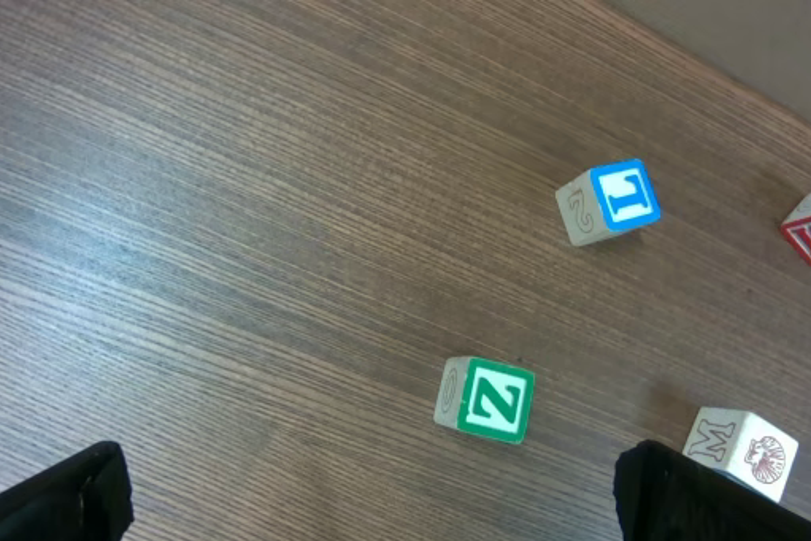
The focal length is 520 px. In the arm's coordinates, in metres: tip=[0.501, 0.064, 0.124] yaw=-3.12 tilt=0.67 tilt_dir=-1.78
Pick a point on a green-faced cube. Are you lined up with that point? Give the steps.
Green-faced cube: pixel (484, 397)
Spot straight below the gripper: (324, 422)
Error right in the picture ~ 0.062 m
Error up in the picture ~ 0.012 m
Picture right, in the arm's axes = (cos(yaw), sin(yaw)) = (cos(-3.12), sin(-3.12)) = (-1.000, -0.022)
Picture up, in the arm's axes = (-sin(yaw), cos(yaw)) = (0.022, -1.000)
Move = error right * picture right + error up * picture up = 0.062 * (-1.000, -0.022) + 0.012 * (0.022, -1.000) = (-0.062, -0.013) m
Target = tip + move = (0.501, 0.064) + (-0.062, -0.013) = (0.439, 0.051) m
Length of the move = sqrt((-0.062)**2 + (-0.013)**2) = 0.063 m
Lined up (within 0.02 m)? 0.063 >= 0.02, so no
